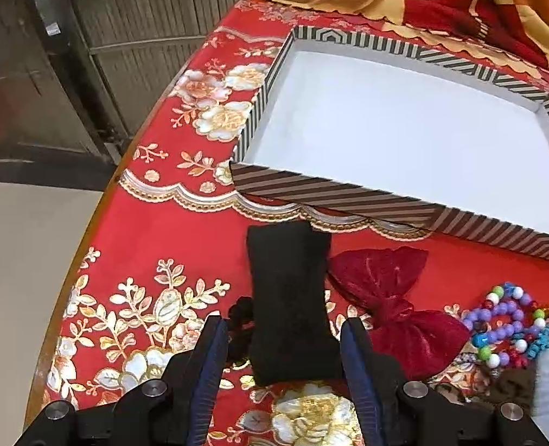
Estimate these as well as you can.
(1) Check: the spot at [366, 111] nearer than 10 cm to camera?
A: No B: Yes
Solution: A
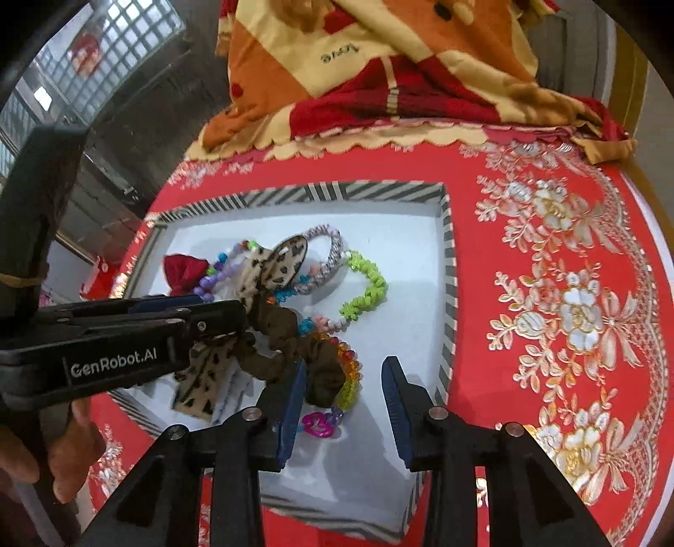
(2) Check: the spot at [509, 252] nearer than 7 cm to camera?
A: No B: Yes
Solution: A
